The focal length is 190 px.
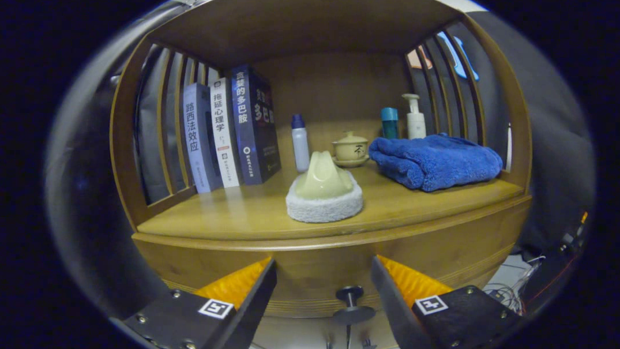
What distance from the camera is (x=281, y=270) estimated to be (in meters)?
0.139

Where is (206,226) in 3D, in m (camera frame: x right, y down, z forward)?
(-0.114, 0.061, 0.176)

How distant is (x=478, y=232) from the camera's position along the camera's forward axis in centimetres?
12.7

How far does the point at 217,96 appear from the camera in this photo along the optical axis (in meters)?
0.313

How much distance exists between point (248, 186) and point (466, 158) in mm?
356

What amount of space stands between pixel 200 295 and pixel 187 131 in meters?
0.343

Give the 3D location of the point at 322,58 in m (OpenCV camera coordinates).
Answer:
(0.025, -0.378, 0.438)

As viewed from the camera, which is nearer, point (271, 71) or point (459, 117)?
point (459, 117)

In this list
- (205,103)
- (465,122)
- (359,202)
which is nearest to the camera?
(359,202)

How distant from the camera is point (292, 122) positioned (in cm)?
40.5

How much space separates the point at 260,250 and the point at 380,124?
18.49 inches

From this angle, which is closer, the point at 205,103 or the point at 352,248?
the point at 352,248

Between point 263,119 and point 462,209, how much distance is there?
15.68 inches

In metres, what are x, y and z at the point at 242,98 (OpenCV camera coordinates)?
(-0.128, -0.164, 0.314)

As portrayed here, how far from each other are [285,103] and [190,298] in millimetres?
505

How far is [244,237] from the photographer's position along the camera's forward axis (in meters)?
0.155

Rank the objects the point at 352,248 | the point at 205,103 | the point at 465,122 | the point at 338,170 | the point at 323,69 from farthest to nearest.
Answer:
the point at 323,69 → the point at 205,103 → the point at 465,122 → the point at 338,170 → the point at 352,248

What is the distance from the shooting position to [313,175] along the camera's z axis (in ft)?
0.576

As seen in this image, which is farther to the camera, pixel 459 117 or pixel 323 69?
pixel 323 69

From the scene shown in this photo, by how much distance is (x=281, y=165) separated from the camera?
0.511 m

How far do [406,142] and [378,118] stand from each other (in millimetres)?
226

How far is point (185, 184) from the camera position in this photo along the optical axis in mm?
314

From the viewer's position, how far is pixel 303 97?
0.469 metres
